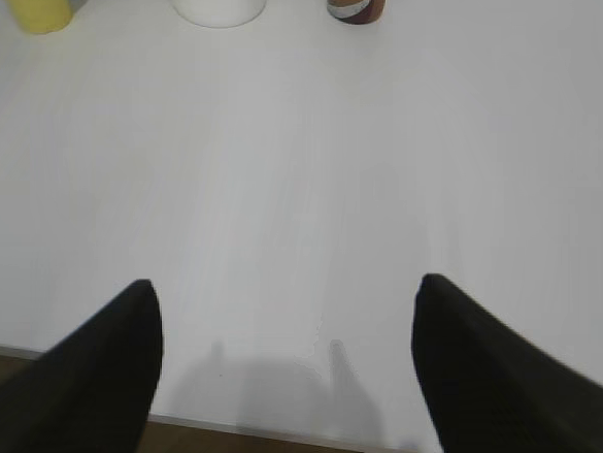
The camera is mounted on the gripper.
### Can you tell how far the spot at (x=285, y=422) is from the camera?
Somewhere near 27 cm.

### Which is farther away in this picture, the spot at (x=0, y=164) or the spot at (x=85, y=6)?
That would be the spot at (x=85, y=6).

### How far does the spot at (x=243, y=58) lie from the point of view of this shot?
It's about 43 cm away.

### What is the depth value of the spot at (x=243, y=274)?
Its depth is about 32 cm.

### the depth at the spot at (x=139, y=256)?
32 cm.

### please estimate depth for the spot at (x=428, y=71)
42 cm from the camera.

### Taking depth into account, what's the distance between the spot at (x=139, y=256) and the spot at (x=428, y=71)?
It's about 28 cm.

